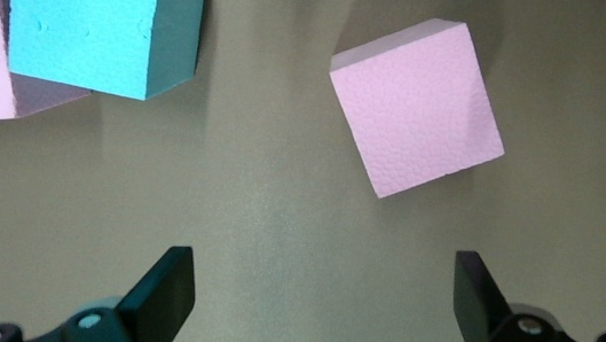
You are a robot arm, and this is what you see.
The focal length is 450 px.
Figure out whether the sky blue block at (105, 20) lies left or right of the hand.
It's left for the sky blue block at (105, 20).

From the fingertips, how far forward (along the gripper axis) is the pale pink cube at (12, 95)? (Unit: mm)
Looks like 30 millimeters.

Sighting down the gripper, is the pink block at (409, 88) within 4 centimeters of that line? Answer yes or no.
no

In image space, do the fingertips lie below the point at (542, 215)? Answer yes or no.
Yes.

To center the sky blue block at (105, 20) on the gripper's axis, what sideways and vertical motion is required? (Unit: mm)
It's 91 millimeters left and 96 millimeters up in the gripper's frame.

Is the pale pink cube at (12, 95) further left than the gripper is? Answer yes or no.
yes

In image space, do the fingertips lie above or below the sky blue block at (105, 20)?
In the photo, the fingertips are below the sky blue block at (105, 20).

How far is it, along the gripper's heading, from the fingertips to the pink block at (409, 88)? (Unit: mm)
26 millimeters forward.

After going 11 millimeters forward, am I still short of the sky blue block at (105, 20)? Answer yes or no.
yes

